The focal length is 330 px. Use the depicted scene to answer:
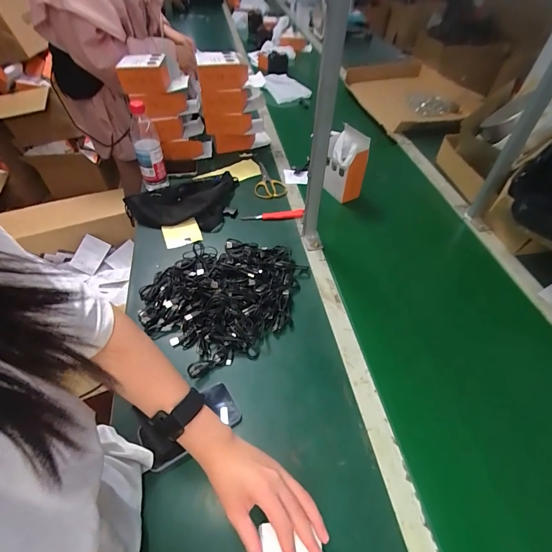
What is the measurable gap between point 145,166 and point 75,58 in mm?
358

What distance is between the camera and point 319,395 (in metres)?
0.55

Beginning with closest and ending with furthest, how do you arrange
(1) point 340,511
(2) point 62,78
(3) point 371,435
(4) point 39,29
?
1. (1) point 340,511
2. (3) point 371,435
3. (4) point 39,29
4. (2) point 62,78

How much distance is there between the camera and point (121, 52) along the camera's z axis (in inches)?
34.50

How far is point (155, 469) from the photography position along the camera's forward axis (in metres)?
0.47

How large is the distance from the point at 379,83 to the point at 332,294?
1.23 meters

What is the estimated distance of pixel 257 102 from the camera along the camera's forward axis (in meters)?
1.04

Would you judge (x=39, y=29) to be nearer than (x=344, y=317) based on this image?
No

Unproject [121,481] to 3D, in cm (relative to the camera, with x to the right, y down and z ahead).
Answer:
(-20.2, 26.9, 42.9)

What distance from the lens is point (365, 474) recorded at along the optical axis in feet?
1.57

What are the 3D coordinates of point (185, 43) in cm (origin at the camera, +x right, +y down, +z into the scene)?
(-28.8, -74.1, 104.5)

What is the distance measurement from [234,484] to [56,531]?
0.15m

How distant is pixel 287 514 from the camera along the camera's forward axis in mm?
327

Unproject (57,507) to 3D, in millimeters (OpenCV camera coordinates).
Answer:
(-167, 177, 251)

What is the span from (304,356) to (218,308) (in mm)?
184

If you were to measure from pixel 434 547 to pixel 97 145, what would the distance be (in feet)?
4.75

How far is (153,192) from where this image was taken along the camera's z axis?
878mm

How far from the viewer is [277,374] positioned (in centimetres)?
57.8

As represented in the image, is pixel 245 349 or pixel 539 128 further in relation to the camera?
pixel 539 128

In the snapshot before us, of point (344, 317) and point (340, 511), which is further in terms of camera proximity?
point (344, 317)

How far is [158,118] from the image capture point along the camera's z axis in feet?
3.00

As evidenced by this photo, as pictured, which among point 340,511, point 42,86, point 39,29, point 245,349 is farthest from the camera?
point 42,86

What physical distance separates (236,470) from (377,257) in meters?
0.68
